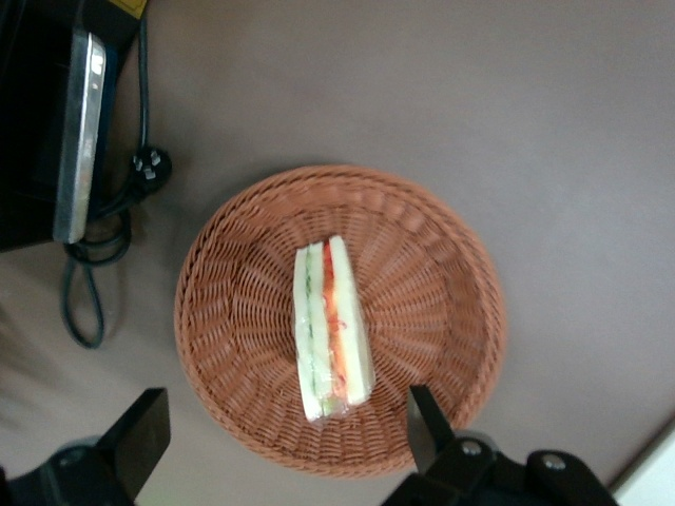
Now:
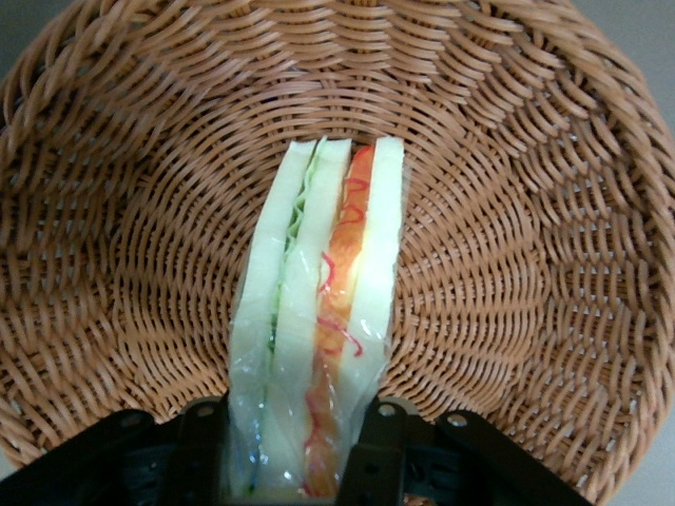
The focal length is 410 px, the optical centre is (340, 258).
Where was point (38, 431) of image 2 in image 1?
[226, 408]
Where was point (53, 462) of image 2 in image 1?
on the gripper
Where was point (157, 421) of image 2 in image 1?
on the gripper
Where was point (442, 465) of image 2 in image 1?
on the gripper
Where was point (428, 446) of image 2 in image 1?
on the gripper
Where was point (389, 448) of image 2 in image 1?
on the gripper
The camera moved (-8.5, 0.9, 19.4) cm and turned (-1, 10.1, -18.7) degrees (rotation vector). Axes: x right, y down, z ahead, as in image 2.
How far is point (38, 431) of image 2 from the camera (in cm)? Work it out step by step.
In image 1: (226, 408)
Lens distortion: small
Corrected for the turn = (226, 408) rotated by (1, -10.1, 18.7) degrees = (100, 352)
Disparity in y = 352 - 431 = -79 px
Pixels from centre = 352 - 258 = 94 px
Depth = (focal length · move down - pixels from centre · move ahead) / disparity = (410 · 0.9 - 94 · 19.4) / (-79) = (369 - 1823.6) / (-79) = -1454.6 / (-79) = 18.4 cm
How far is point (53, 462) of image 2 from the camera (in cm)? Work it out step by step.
In image 1: it moves with the camera, so can't triangulate
Estimated depth ≈ 9.9 cm
